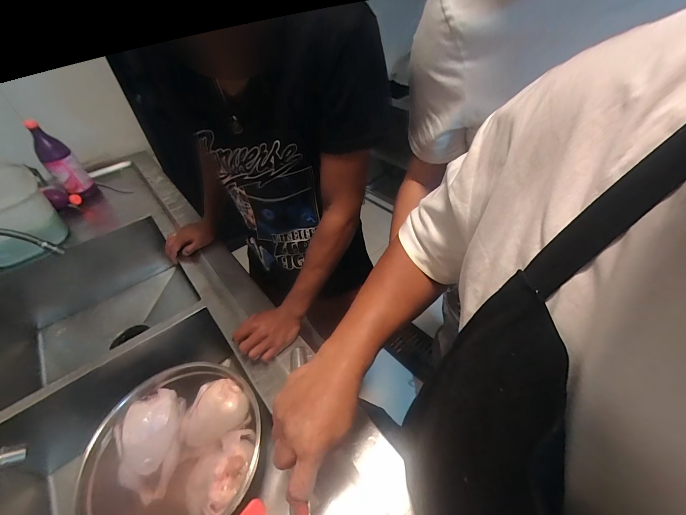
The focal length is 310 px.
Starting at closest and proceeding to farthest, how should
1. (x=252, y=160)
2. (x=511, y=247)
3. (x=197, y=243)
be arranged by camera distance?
1. (x=511, y=247)
2. (x=252, y=160)
3. (x=197, y=243)

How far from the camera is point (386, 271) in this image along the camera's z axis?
40.6 cm

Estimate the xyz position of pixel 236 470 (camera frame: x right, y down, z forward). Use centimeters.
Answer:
(-18.8, 37.7, 54.4)

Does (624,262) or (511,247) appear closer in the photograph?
(624,262)

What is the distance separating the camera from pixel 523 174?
21.6 cm

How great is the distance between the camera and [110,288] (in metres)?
0.980

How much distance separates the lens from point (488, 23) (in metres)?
0.336

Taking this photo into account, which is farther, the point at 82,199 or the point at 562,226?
the point at 82,199

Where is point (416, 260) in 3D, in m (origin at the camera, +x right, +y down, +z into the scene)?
(0.091, 0.003, 0.382)

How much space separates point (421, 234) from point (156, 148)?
1516 millimetres

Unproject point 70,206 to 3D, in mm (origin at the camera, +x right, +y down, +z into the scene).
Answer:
(-885, -165, 997)

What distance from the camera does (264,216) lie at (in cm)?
58.8

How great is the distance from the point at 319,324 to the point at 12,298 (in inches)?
32.55

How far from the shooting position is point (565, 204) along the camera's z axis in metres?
0.187

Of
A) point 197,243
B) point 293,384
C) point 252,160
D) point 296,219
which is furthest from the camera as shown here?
point 197,243

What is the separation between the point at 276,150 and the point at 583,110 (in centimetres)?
38.1

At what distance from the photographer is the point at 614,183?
0.541ft

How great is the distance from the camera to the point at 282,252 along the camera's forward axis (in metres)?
0.653

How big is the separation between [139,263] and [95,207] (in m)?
0.265

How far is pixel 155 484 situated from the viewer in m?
0.574

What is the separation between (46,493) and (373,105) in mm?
984

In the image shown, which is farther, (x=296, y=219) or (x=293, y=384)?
(x=296, y=219)

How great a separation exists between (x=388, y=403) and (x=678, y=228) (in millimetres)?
1311
